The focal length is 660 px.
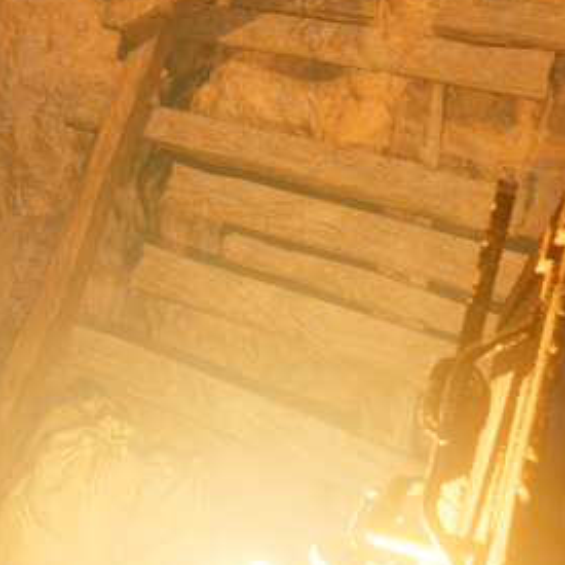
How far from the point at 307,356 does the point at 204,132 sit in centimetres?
139

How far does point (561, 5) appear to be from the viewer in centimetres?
330

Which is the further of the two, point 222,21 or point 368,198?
point 222,21

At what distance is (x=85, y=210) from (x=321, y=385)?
5.42ft

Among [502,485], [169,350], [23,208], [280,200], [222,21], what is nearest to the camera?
[502,485]

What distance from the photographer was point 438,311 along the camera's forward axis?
324 cm

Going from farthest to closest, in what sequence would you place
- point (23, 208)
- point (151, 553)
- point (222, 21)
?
point (23, 208) → point (222, 21) → point (151, 553)

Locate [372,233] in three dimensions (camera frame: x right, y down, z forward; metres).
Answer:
(0.44, -0.27, 3.36)

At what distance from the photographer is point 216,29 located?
3.74m

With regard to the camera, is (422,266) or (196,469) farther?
(196,469)

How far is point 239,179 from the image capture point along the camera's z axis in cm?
357

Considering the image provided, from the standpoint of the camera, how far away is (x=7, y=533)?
3016 millimetres

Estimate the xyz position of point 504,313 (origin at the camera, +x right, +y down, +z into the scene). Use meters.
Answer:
(0.41, 0.04, 1.34)

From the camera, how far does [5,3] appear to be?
4.40 metres

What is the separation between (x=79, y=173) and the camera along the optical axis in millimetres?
4321

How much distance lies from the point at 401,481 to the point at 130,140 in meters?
2.91

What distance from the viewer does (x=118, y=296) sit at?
429cm

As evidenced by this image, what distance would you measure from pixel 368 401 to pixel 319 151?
1.27 metres

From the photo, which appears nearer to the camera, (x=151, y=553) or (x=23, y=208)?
(x=151, y=553)

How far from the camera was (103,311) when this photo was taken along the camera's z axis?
4314 mm

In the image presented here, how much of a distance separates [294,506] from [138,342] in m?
1.31

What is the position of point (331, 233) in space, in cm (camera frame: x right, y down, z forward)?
(24, -27, 341)

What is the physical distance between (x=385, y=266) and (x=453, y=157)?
79 cm
